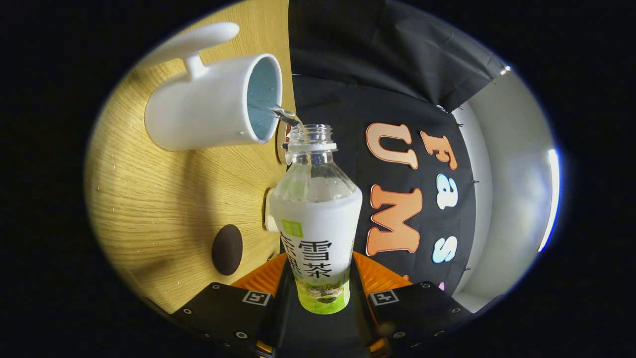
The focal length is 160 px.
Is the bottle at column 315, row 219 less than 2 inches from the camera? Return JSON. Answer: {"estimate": false}
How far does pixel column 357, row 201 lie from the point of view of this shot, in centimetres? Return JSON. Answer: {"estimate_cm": 8.7}
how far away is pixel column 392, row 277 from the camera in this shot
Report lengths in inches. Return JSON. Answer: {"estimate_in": 3.5}
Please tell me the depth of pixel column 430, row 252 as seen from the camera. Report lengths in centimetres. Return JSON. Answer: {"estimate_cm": 66.5}
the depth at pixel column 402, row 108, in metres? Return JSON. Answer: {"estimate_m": 0.862}
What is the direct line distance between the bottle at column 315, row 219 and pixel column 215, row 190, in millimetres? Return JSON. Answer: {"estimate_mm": 200}
